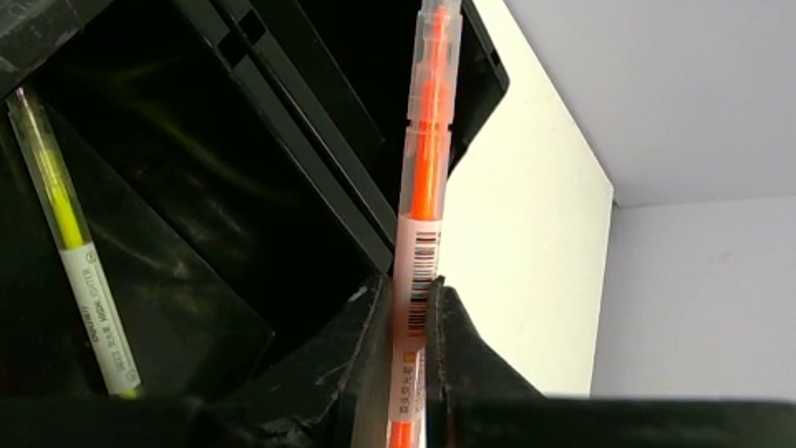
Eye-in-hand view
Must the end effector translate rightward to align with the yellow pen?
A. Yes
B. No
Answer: B
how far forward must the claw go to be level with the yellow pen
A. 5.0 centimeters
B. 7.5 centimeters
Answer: A
